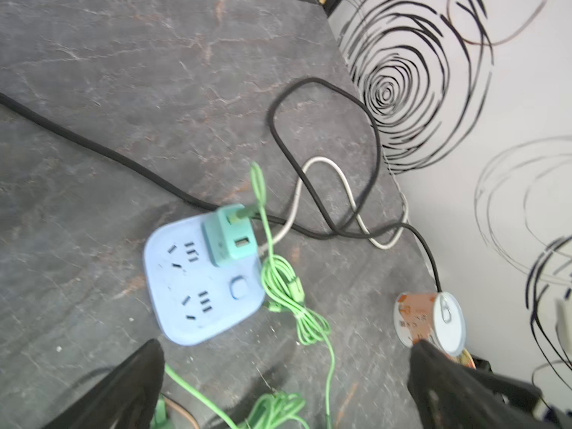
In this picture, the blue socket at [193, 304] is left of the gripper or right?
left
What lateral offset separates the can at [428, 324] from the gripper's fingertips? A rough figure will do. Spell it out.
right by nineteen centimetres
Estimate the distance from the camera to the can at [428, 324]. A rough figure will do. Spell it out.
thirty-four centimetres
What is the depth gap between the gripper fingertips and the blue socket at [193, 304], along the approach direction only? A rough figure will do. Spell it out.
nine centimetres
